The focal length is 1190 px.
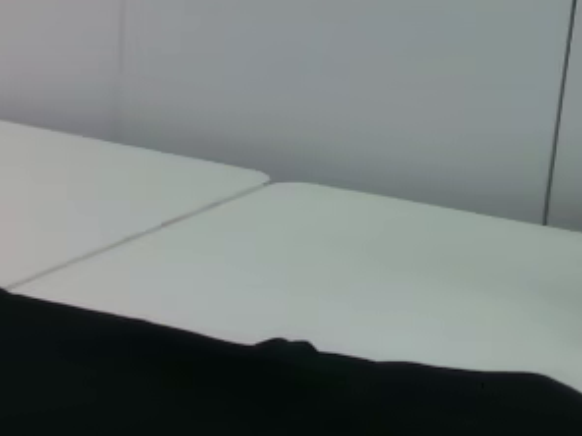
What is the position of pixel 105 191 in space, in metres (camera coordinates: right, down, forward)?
(-0.129, -0.019, 0.839)

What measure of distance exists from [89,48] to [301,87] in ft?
0.618

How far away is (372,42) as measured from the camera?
0.892m

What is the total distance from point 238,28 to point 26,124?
8.58 inches

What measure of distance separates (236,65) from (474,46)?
192mm

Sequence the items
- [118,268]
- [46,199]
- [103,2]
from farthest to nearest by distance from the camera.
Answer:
1. [103,2]
2. [46,199]
3. [118,268]

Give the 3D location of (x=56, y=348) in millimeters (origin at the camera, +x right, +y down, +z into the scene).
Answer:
(-107, 60, 558)

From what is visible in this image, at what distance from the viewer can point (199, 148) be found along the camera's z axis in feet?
3.185

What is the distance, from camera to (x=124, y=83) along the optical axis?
0.983 meters

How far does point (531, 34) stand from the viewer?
2.773 feet

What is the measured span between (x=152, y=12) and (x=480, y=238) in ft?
1.095

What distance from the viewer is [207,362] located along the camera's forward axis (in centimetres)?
54.4

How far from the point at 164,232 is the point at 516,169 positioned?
27.3cm

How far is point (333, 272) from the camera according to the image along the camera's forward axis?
0.710 meters

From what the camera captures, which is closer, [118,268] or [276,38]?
[118,268]

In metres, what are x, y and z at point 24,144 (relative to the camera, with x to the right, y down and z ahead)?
(-0.209, -0.058, 0.953)

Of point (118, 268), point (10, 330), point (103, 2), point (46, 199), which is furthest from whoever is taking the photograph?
point (103, 2)

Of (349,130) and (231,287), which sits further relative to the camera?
(349,130)

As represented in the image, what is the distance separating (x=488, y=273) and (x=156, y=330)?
241mm

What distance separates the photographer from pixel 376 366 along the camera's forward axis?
0.557 metres

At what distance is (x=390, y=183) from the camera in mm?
913

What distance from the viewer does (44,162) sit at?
903 mm

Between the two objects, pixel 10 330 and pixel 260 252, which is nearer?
pixel 10 330
